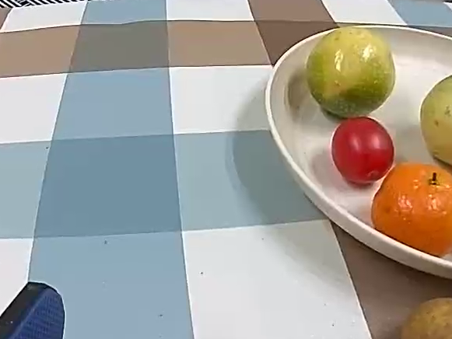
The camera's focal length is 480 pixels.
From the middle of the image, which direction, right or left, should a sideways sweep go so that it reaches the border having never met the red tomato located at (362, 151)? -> left
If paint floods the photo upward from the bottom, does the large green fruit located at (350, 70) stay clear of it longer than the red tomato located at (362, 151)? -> yes
